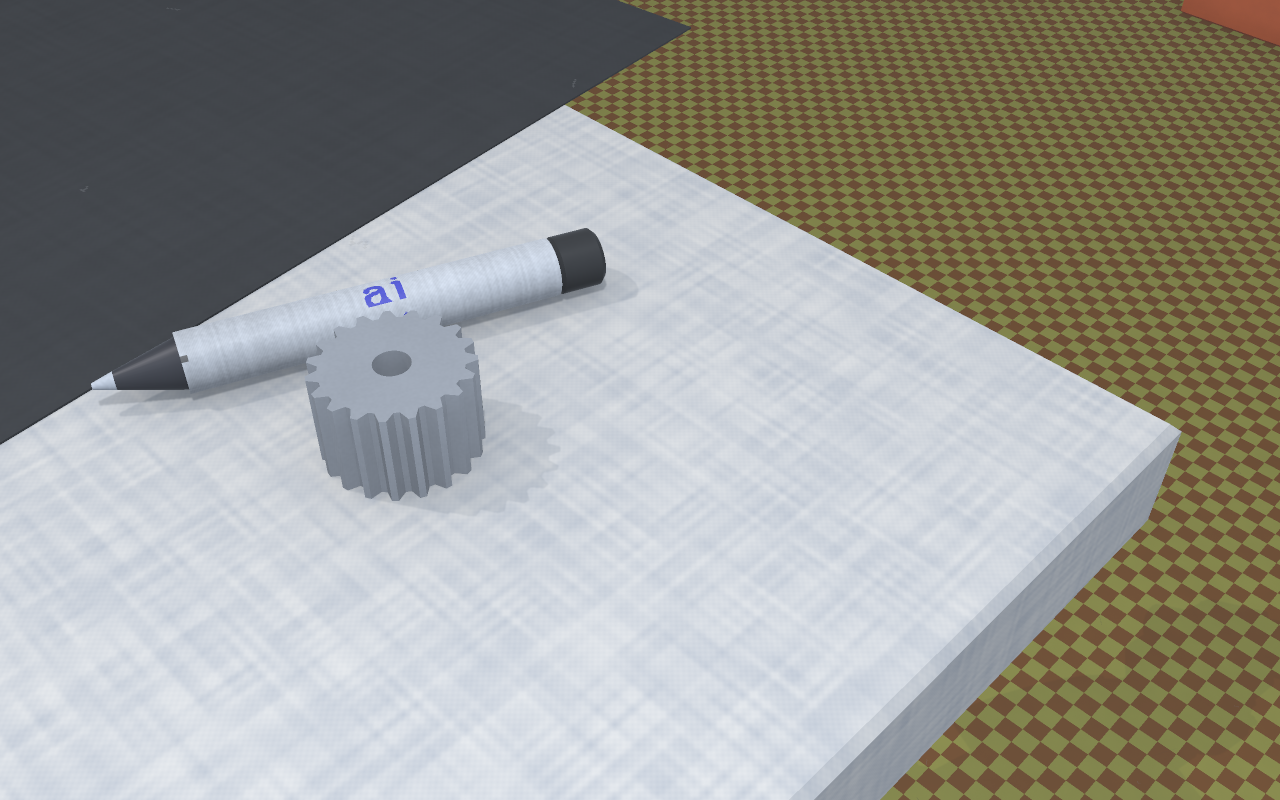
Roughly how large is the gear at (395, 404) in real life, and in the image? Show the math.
Physical span: about 3.4 cm
Edges: (384, 311), (407, 491)
Apparent span = sqrt((407 - 384)^2 + (491 - 311)^2) = 181 px
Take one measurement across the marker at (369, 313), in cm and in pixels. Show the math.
Physical span: about 10.4 cm
Edges: (92, 386), (603, 253)
Apparent span = sqrt((603 - 92)^2 + (386 - 253)^2) = 528 px
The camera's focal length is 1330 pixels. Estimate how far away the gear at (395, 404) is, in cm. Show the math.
Distance from the camera = focal length * physical span / apparent span = 1330 * 3.4 / 181 = 25.0 cm
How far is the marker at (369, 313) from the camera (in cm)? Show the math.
Distance from the camera = focal length * physical span / apparent span = 1330 * 10.4 / 528 = 26.2 cm
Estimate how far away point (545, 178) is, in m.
0.320
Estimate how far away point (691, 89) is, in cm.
190.7
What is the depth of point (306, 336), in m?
0.261
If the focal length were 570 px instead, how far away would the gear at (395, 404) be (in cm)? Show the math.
Distance from the camera = focal length * physical span / apparent span = 570 * 3.4 / 181 = 10.7 cm
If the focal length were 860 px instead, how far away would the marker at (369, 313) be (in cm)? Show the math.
Distance from the camera = focal length * physical span / apparent span = 860 * 10.4 / 528 = 16.9 cm
